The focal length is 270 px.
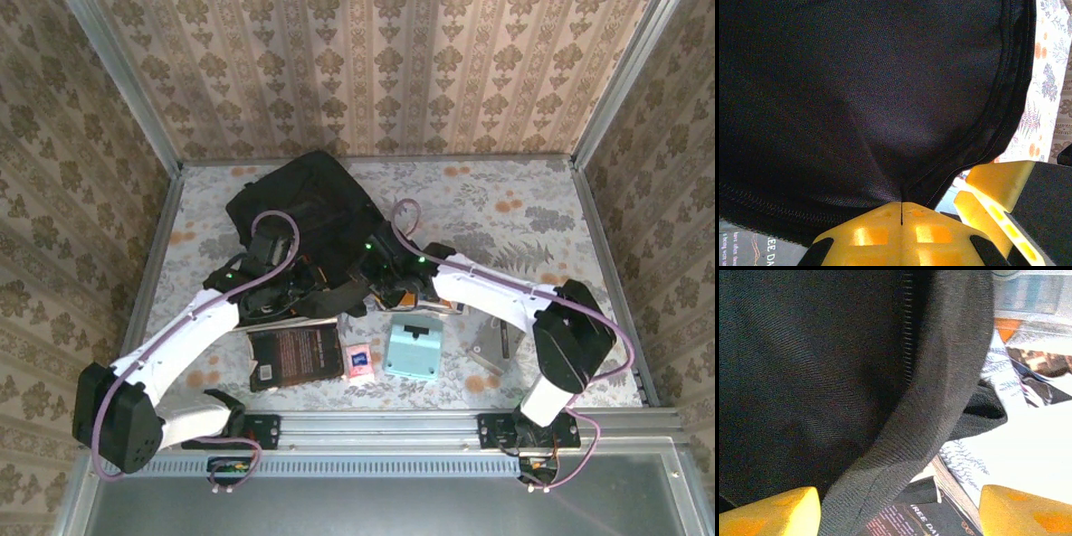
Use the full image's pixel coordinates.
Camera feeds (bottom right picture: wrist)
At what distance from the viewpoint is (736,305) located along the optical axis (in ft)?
0.564

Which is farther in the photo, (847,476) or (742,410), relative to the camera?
(742,410)

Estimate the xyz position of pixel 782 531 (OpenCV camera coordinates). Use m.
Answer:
(-0.028, 0.031, 0.067)

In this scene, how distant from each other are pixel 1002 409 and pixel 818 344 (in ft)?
0.402

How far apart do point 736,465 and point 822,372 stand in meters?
0.103

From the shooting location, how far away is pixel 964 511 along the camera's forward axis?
21.4 cm

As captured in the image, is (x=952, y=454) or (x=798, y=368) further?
(x=952, y=454)

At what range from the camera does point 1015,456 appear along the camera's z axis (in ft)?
0.608

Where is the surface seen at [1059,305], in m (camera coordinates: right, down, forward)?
(0.079, -0.047, 0.128)

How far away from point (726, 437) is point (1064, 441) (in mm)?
233

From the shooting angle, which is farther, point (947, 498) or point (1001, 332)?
point (947, 498)

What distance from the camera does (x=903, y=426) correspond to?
0.337ft

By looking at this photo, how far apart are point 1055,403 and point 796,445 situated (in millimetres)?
163

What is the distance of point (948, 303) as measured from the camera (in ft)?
0.343

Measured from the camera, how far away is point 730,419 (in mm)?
201

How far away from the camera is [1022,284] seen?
0.439 feet

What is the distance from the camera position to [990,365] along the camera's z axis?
17.0 cm

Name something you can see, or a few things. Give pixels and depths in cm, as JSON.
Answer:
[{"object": "bag", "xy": [797, 367], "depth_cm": 17.0}]
